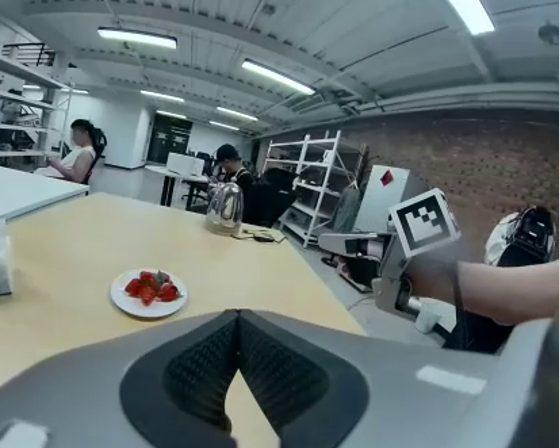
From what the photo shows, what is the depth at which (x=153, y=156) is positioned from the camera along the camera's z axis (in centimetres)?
405.3

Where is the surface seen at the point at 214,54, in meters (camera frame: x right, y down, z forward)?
(-0.968, -2.878, 2.686)

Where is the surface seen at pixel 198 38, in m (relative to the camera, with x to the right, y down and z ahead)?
(-1.074, -2.797, 2.201)

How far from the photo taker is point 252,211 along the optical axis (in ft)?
5.19

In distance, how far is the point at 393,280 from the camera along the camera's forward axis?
0.25m

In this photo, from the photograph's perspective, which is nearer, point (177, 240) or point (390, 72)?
point (177, 240)

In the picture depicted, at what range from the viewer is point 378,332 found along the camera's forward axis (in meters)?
1.76

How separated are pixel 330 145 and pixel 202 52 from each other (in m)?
2.74

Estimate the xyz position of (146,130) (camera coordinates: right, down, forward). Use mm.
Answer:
(-3164, -2316, 3991)

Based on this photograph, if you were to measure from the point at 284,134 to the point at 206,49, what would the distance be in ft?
9.46

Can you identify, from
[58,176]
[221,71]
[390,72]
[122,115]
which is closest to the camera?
[58,176]

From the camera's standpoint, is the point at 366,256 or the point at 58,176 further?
the point at 58,176

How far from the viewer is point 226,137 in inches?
182.60

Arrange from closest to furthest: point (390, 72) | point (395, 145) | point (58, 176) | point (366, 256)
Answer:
point (366, 256) < point (58, 176) < point (390, 72) < point (395, 145)

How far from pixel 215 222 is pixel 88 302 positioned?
1.850 feet

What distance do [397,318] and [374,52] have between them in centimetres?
309.8

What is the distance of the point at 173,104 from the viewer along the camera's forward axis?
3954mm

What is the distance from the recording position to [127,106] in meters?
3.70

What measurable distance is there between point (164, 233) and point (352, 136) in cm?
379.7

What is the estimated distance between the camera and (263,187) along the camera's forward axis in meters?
1.48

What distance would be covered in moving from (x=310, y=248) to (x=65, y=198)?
3356 millimetres

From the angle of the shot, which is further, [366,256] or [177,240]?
[177,240]

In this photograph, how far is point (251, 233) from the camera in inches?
36.48
